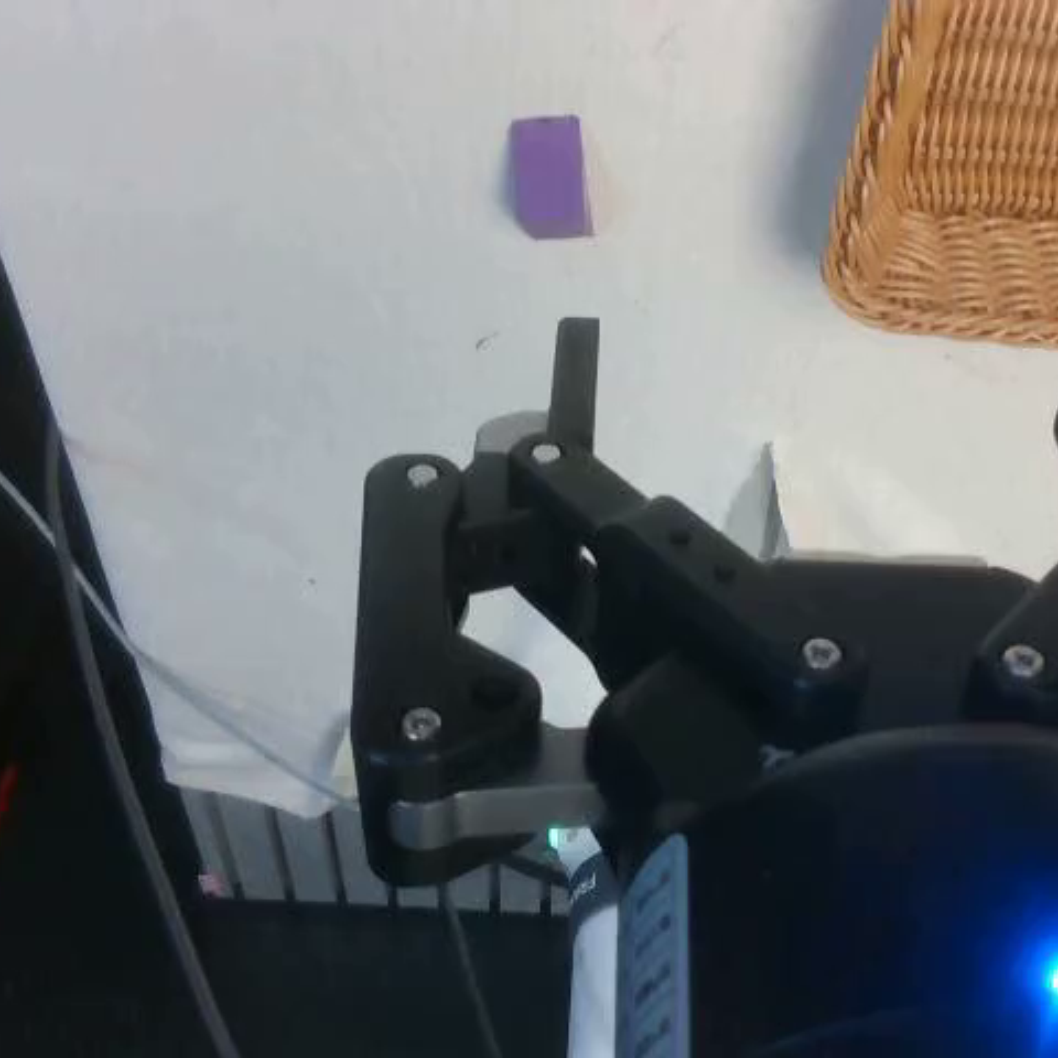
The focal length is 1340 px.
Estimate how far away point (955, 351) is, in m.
0.647
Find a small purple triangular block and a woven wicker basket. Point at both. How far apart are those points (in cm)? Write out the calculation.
Small purple triangular block: pixel (549, 175), depth ≈ 56.7 cm
Woven wicker basket: pixel (1032, 307), depth ≈ 56.5 cm
Gap in the image plane ≈ 21.0 cm
Depth gap = 56.7 - 56.5 = 0.2 cm
Total distance = √(gap in the image plane² + depth gap²) = √(21.0² + 0.2²) = 21.0 cm
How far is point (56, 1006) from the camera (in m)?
1.173
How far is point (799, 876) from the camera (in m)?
0.110
